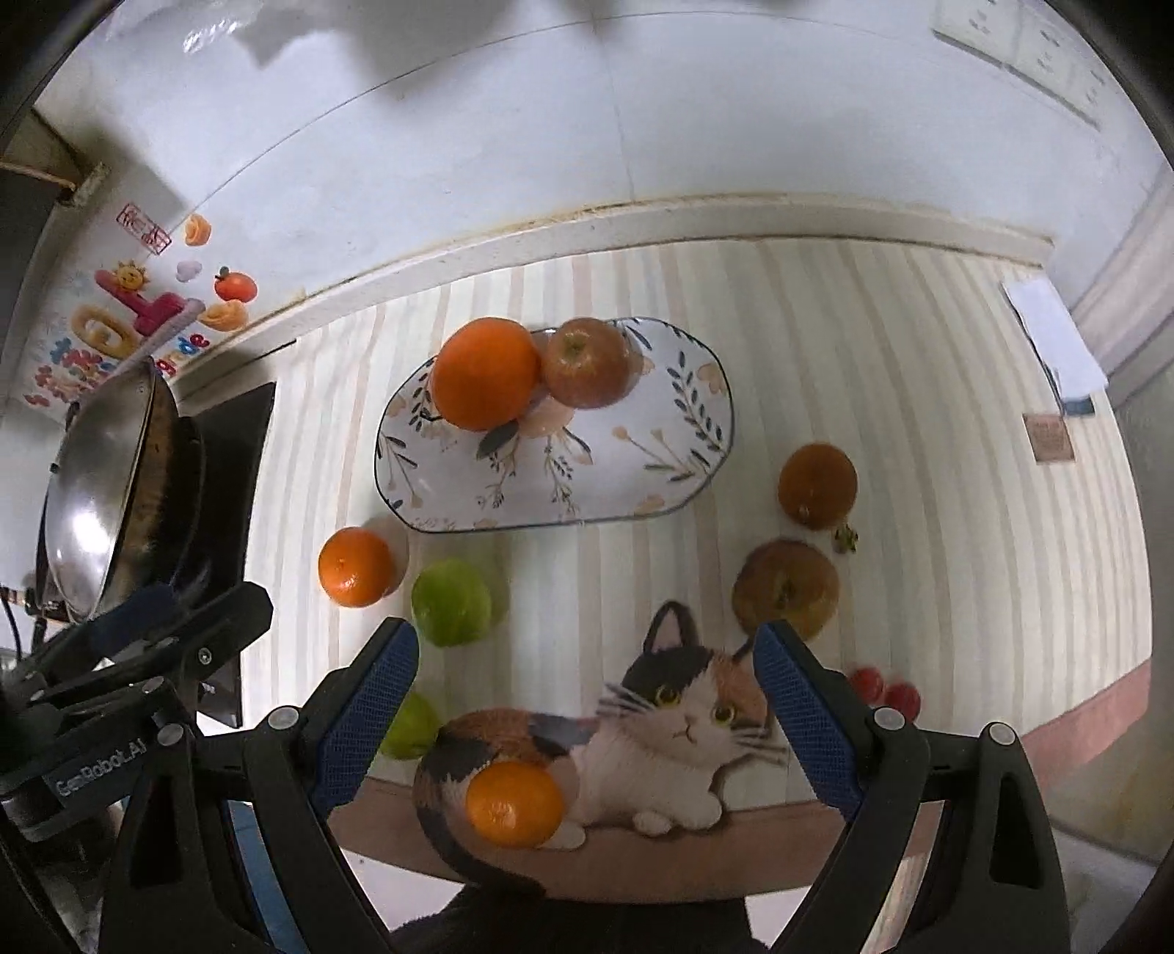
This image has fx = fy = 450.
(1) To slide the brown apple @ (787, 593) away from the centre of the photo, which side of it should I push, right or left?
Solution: left
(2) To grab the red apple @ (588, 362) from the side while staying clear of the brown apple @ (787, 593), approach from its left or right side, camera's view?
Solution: left
